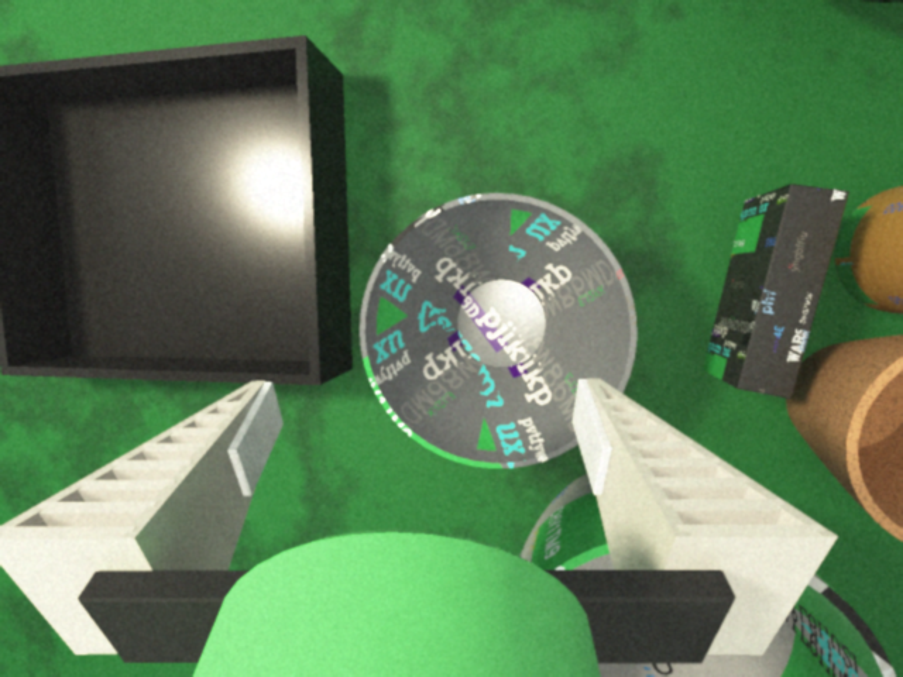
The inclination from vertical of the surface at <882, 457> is 12 deg.
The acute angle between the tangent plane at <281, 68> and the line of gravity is 0 deg.
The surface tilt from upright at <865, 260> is 0 deg.
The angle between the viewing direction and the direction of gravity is 12 deg.
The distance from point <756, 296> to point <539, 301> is 4.3 inches.
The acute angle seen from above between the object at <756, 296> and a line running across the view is 80 deg.
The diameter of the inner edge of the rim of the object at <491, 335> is 5.1 inches.
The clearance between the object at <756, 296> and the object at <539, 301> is 2.2 inches.
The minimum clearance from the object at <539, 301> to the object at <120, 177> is 1.3 inches.
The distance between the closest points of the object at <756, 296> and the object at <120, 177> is 8.5 inches.
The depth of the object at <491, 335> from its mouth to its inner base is 2.4 inches.
